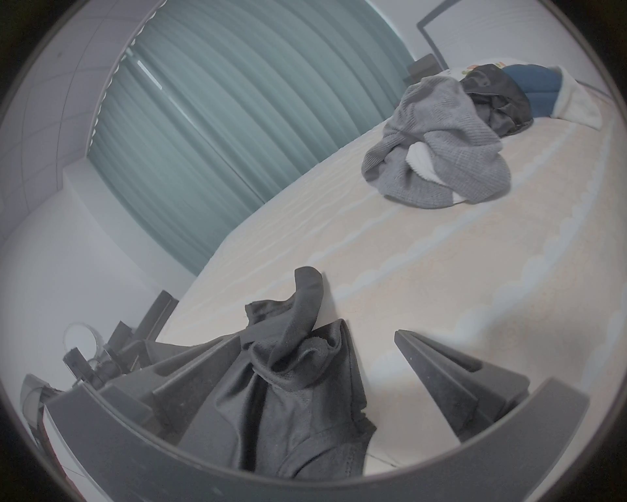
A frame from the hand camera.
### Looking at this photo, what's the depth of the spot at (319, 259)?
221 mm.

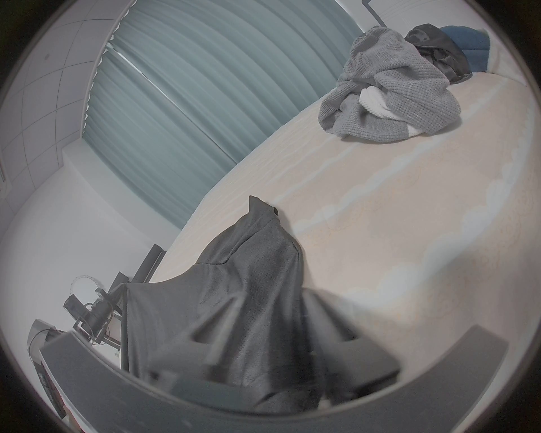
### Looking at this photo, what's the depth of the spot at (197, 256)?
298 mm.

